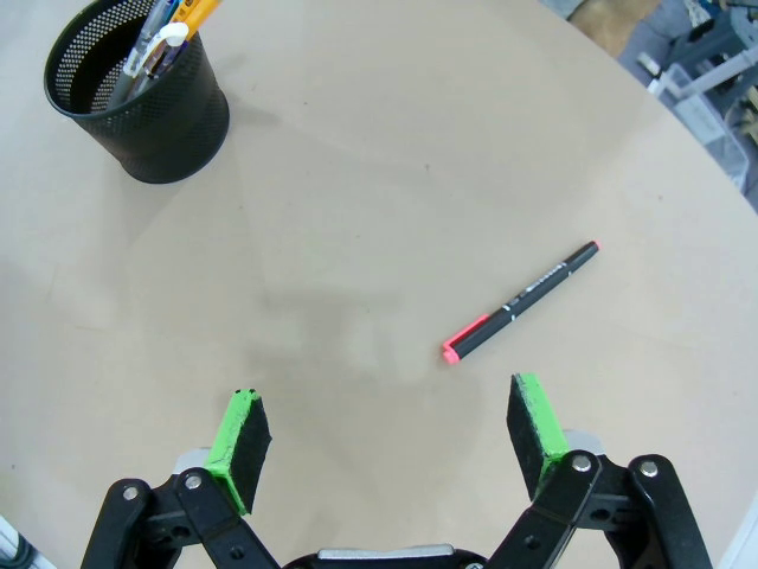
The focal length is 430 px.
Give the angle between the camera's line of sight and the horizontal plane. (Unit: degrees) 80
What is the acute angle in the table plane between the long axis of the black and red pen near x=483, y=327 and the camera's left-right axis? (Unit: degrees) 34
